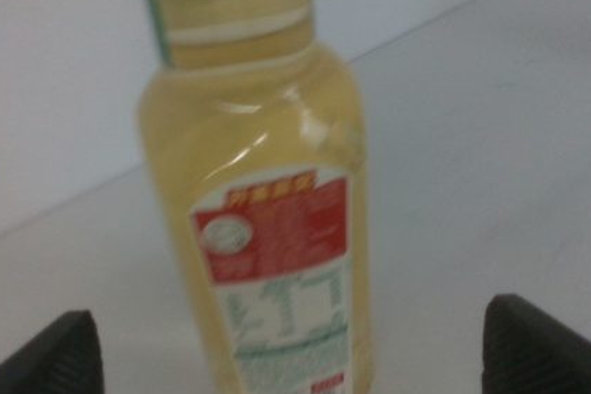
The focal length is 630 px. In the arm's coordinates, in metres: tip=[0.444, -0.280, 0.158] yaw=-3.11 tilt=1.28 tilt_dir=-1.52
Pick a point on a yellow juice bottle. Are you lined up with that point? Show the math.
Yellow juice bottle: at (253, 203)
Going straight down, the gripper lands: below the image
Offset right in the image: about -0.009 m
Offset up in the image: about 0.046 m
Image right, in the arm's axes = (cos(yaw), sin(yaw)) = (cos(-3.11), sin(-3.11)) = (-1.000, -0.032)
Image up, in the arm's axes = (-sin(yaw), cos(yaw)) = (0.032, -1.000)
Move = offset right * image right + offset up * image up = -0.009 * (-1.000, -0.032) + 0.046 * (0.032, -1.000) = (0.010, -0.046) m
Goal = tip + move = (0.444, -0.280) + (0.010, -0.046) = (0.454, -0.326) m
Length of the move = sqrt(0.010^2 + (-0.046)^2) = 0.047 m
Lined up (within 0.02 m)? 0.047 >= 0.02, so no
